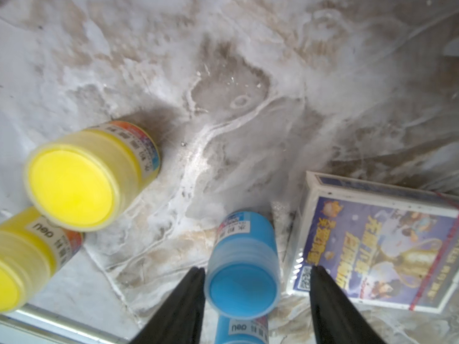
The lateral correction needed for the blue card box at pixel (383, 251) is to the right.
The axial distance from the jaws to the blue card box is 0.4 in.
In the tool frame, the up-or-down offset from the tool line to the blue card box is 0.2 in up.
